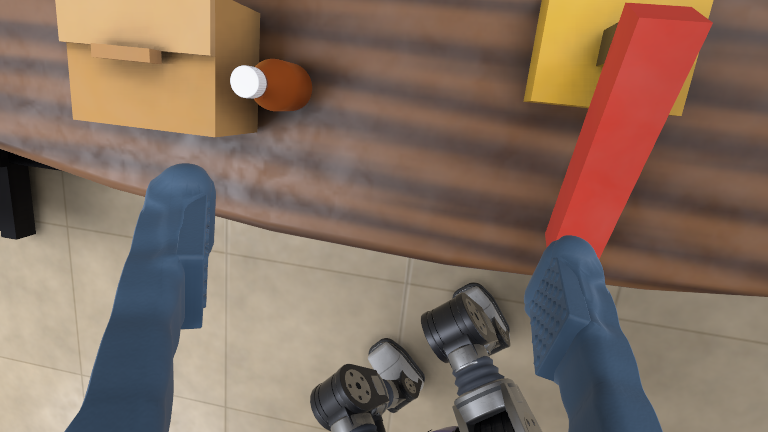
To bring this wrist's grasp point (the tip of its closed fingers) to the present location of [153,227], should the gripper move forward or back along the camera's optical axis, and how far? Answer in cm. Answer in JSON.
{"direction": "back", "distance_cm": 3.7}

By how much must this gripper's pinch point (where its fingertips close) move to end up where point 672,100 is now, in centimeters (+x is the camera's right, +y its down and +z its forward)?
(20.7, -9.0, 17.0)

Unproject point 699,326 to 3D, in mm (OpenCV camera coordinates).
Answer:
(881, 308, 1193)

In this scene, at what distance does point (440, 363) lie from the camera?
136.3 centimetres

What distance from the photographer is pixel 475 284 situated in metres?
1.262

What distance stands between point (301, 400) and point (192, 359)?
1.384 ft

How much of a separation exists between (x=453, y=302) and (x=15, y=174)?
148.1 cm

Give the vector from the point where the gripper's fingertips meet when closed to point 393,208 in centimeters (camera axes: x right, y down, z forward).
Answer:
(1.2, -1.6, 36.3)

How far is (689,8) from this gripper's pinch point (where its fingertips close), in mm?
308

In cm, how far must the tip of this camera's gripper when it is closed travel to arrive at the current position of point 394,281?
120.4

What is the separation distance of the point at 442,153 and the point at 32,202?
1647 millimetres

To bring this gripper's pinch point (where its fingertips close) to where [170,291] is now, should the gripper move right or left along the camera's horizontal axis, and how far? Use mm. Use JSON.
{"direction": "left", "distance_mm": 42}

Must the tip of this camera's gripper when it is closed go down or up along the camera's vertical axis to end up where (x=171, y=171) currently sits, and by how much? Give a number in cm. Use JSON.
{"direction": "up", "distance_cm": 1.9}

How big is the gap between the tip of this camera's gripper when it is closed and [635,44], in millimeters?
259

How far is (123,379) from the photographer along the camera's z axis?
0.065m

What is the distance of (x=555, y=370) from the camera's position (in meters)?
0.111

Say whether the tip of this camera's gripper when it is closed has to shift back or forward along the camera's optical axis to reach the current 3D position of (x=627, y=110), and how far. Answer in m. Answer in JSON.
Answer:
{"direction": "forward", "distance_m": 0.181}

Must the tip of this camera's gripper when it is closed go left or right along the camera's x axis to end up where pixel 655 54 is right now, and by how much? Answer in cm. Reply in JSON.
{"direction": "right", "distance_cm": 18.4}

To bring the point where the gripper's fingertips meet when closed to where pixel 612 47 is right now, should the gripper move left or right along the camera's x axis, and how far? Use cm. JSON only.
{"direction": "right", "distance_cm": 17.3}

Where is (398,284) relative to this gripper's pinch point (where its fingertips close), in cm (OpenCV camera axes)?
(4.5, 20.5, 118.8)
